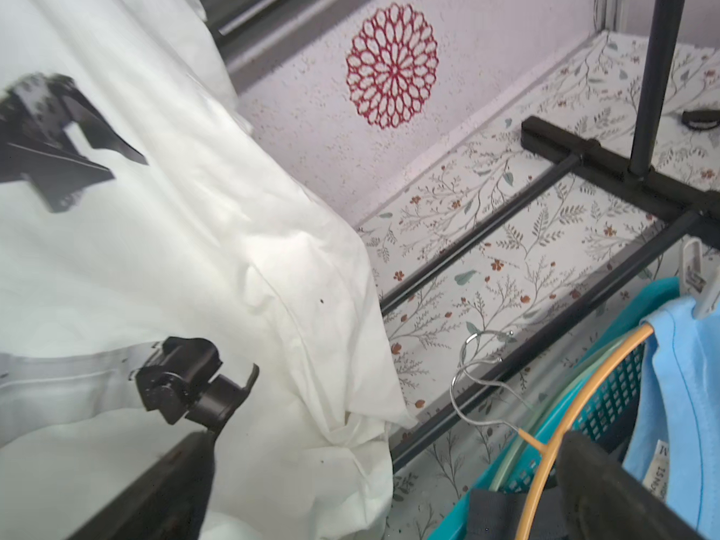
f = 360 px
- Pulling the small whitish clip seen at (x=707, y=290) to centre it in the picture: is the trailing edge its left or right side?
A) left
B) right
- B
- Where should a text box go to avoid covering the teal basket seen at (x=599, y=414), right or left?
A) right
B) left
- B
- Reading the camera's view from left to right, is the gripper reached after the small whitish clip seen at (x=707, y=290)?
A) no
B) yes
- A
